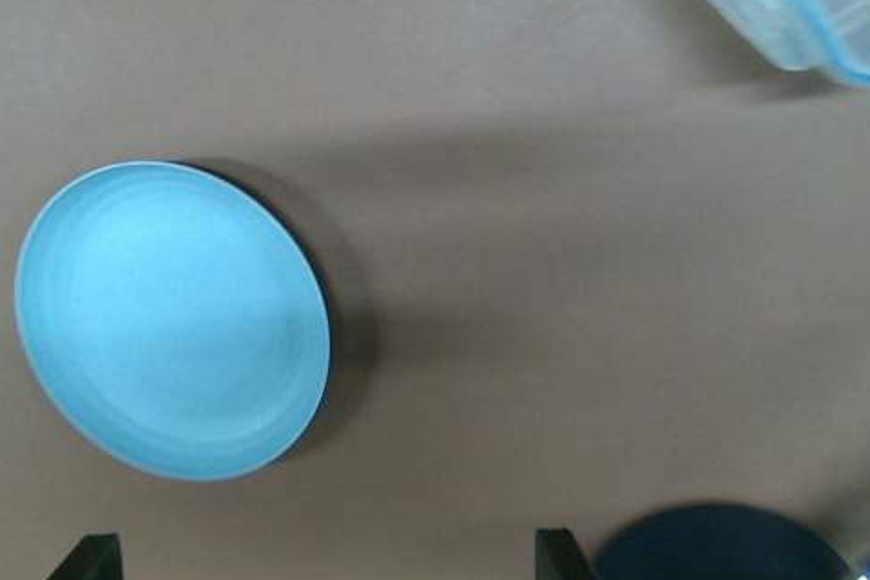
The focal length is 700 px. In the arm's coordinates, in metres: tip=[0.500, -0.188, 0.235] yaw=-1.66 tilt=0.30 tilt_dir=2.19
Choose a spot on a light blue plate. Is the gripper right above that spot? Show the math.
Light blue plate: at (169, 303)
Spot straight below the gripper: (452, 262)
Error right in the image ≈ -0.172 m
Error up in the image ≈ -0.033 m
Image right, in the arm's axes = (cos(yaw), sin(yaw)) = (cos(-1.66), sin(-1.66)) = (-0.089, -0.996)
Image up, in the arm's axes = (-sin(yaw), cos(yaw)) = (0.996, -0.089)
Move = error right × image right + error up × image up = -0.172 × (-0.089, -0.996) + (-0.033) × (0.996, -0.089) = (-0.018, 0.174) m
Goal = tip + move = (0.500, -0.188) + (-0.018, 0.174) = (0.482, -0.014) m
Distance to move = √((-0.018)² + 0.174²) = 0.175 m
Lined up (within 0.02 m)? 0.175 ≥ 0.02, so no
